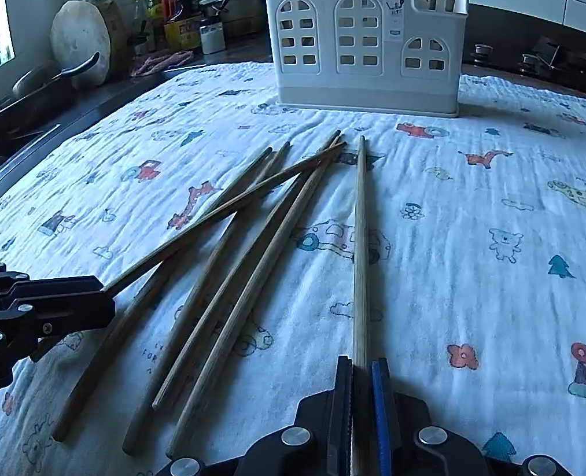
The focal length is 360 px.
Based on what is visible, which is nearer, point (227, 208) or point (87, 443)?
point (87, 443)

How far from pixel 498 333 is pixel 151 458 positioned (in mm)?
147

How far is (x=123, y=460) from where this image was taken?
0.106 metres

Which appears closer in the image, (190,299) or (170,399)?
(170,399)

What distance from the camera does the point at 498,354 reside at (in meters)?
0.118

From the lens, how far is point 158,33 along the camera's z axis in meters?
0.903

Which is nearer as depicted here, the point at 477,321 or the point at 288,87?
the point at 477,321

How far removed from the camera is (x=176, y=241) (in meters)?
0.189

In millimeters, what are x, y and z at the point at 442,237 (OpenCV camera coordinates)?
(77, -1, 175)

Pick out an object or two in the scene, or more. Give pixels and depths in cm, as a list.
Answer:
- pale chopstick (359,244): 17.1 cm

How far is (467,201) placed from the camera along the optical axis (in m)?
0.196

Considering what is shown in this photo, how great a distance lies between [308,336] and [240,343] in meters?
0.028

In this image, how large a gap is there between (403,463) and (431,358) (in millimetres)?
69

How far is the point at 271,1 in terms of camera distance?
0.977ft

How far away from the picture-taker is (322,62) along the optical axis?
12.62 inches

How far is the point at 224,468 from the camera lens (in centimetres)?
6.7

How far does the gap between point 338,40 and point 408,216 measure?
0.680ft

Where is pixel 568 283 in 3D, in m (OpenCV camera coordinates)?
(0.135, 0.020, 0.137)
